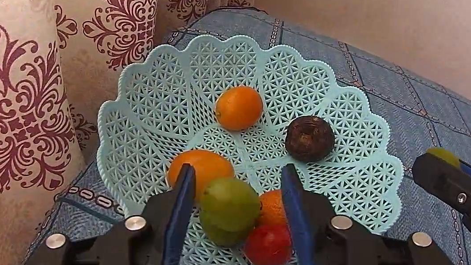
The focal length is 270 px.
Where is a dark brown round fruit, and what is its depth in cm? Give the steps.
Pixel: (309, 134)
Edge pixels: (285, 138), (334, 138)
Size in pixels = 334 - 285 = 49 px
Real size: about 4.1 cm
Depth = focal length * real size / size in pixels = 270 * 4.1 / 49 = 22.6 cm
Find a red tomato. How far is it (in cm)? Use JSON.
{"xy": [267, 248], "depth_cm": 13.1}
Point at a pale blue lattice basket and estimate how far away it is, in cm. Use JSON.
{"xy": [161, 114], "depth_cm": 21.2}
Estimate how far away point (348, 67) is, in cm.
38.6
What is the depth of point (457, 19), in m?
0.851
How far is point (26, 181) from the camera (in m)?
0.164
